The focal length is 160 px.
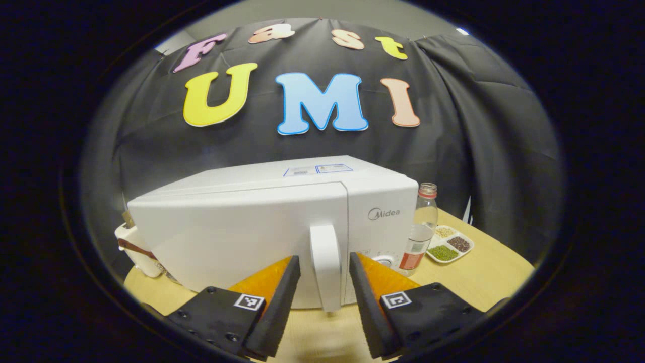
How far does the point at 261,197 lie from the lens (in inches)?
5.08

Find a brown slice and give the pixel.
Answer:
(136, 247)

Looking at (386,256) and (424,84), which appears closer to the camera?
(386,256)

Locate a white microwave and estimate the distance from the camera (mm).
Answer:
(242, 237), 135 mm

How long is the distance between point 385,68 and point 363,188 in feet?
2.87

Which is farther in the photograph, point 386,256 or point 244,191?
point 386,256

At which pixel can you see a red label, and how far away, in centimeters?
[412, 260], 25.3 centimeters

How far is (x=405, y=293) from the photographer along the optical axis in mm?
63

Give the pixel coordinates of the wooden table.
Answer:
(478, 282)

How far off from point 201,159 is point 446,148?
1.16m

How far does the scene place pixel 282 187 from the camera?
0.15 meters

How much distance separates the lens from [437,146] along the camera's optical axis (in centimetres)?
65.4

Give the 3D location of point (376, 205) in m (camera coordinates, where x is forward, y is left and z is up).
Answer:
(0.141, -0.049, -0.023)

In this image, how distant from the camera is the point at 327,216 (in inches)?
5.42

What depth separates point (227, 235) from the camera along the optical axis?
133mm

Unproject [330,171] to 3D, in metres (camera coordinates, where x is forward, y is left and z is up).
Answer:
(0.210, -0.010, 0.019)

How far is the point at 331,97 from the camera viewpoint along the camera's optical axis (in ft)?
1.88

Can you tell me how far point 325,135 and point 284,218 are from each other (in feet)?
1.77

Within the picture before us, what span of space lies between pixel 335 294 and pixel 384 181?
143 millimetres

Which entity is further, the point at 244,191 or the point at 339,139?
the point at 339,139

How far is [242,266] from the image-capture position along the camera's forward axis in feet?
0.47
